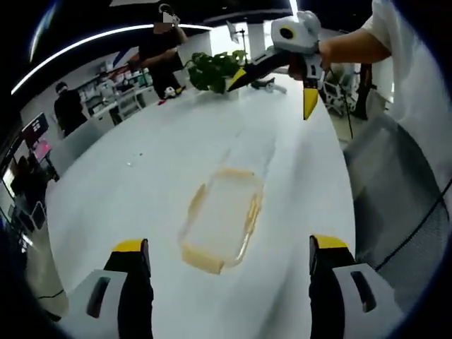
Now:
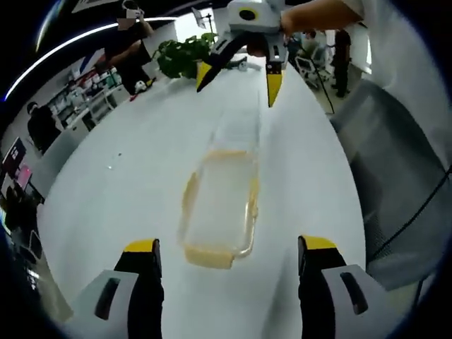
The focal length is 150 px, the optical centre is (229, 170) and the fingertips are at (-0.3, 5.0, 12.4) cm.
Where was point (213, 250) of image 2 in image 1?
[207, 254]
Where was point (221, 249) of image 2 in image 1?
[215, 254]
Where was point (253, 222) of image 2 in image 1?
[247, 236]
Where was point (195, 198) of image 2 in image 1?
[201, 206]
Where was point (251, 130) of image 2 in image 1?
[264, 153]
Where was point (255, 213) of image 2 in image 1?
[250, 229]
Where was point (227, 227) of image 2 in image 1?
[224, 236]
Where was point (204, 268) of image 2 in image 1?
[197, 269]
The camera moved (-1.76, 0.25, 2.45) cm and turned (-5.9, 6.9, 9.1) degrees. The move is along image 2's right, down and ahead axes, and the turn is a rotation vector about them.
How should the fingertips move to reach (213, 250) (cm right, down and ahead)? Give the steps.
Match in image 1: (207, 254)
Lens distortion: too large to triangulate
Estimated depth ≈ 18.2 cm
Right of the camera ≈ -2.3 cm
Down from the camera ≈ 10.9 cm
Offset = (right, down, depth) − fingertips = (-2.3, 10.9, 18.2) − (-0.3, 5.0, 12.4) = (-2.0, 5.9, 5.8) cm
Would the fingertips close on that exact spot? no
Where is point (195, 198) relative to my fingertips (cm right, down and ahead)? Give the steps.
Match in image 1: (201, 206)
Lens distortion: small
Without the rotation = (201, 206) rotated by (5.9, -6.9, -9.1) degrees = (188, 196)
Disparity in x = 188 − 195 = -7 px, too small to triangulate
Estimated depth ≈ 24.0 cm
Right of the camera = (x − centre x) × depth / focal length = (195 − 229) × 24.0 / 150 = -5.4 cm
Down from the camera = (y − centre y) × depth / focal length = (198 − 170) × 24.0 / 150 = 4.5 cm
Offset = (right, down, depth) − fingertips = (-5.4, 4.5, 24.0) − (-0.3, 5.0, 12.4) = (-5.1, -0.5, 11.6) cm
Would the fingertips close on that exact spot? no
